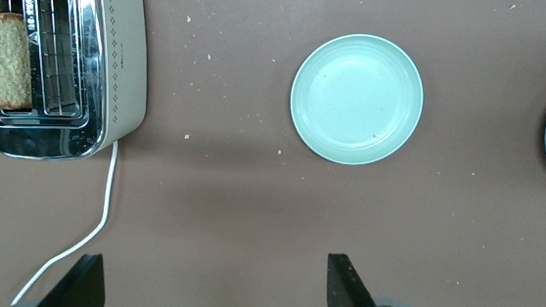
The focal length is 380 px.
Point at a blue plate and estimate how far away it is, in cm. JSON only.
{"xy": [356, 97], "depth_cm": 58.1}
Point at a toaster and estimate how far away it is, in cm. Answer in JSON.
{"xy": [79, 6], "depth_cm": 40.8}
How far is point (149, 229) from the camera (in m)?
0.643
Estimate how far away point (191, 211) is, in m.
0.633
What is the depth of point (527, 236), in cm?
61.1
